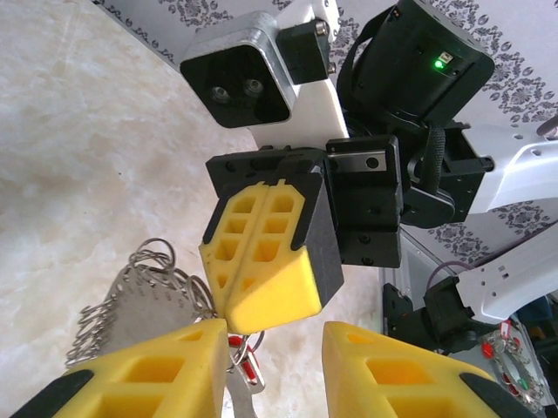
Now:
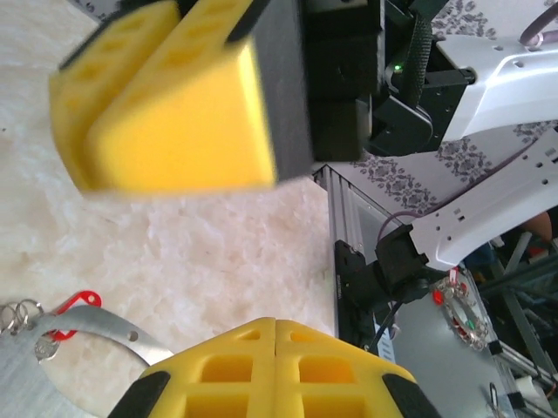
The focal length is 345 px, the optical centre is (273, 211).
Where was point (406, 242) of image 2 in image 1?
[453, 294]
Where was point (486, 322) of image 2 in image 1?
[542, 384]
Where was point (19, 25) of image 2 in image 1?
[133, 86]
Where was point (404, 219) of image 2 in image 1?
[454, 268]
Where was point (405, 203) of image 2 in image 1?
[456, 250]
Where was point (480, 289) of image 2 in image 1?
[538, 346]
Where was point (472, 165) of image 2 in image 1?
[528, 219]
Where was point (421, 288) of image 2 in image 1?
[469, 340]
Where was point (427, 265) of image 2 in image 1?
[473, 318]
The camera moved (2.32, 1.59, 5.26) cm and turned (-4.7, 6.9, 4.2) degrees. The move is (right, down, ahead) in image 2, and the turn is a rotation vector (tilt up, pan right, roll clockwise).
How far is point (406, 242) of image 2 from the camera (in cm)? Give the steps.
In image 1: (453, 294)
Lens distortion: small
Corrected for the turn = (453, 294) rotated by (4.7, -6.9, -4.2) degrees = (405, 250)
Disparity in y = 250 - 242 = 8 px, too small to triangulate
Estimated depth ~ 45.3 cm
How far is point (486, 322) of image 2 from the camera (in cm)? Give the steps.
In image 1: (542, 384)
Lens distortion: small
Corrected for the turn = (542, 384) rotated by (4.7, -6.9, -4.2) degrees = (483, 322)
Disparity in x = 483 - 486 = -3 px, too small to triangulate
Estimated depth ~ 85.7 cm
